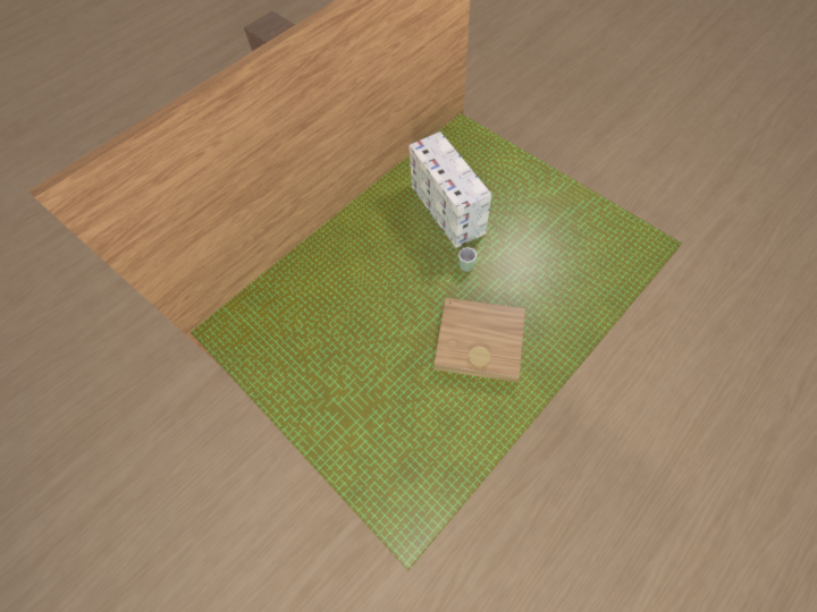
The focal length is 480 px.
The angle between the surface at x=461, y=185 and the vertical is 90°.
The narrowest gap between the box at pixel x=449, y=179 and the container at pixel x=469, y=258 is 3.6 cm.
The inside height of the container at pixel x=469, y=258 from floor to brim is 3.9 cm.
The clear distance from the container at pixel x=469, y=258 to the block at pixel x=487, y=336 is 9.4 cm.
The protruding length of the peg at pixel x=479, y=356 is 1.0 cm.
